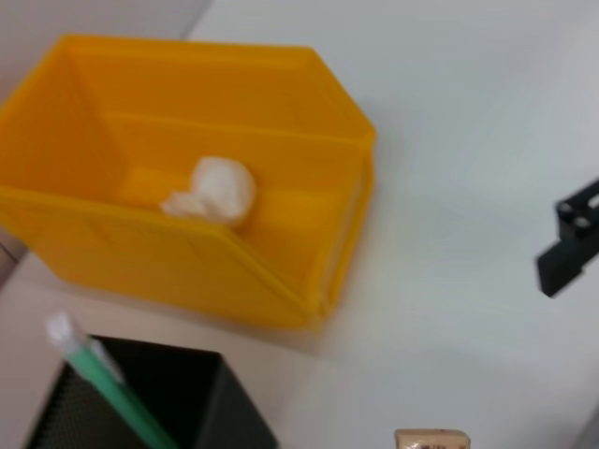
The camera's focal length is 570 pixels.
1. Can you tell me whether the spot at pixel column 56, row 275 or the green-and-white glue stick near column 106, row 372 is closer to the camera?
It's the green-and-white glue stick near column 106, row 372.
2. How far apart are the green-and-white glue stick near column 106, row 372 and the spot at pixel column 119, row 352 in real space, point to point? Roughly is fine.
My estimate is 10 millimeters.
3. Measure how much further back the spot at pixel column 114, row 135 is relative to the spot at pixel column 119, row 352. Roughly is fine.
Something like 175 millimeters.
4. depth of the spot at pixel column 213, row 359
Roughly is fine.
Around 236 millimeters.
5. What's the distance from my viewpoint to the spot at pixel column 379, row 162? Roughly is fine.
The spot at pixel column 379, row 162 sits about 429 millimeters away.
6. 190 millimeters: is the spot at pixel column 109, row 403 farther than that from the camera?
Yes
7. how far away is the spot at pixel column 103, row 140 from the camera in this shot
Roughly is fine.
Its depth is about 423 millimeters.
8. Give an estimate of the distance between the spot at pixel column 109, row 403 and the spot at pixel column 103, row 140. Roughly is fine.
Best guess: 218 millimeters.
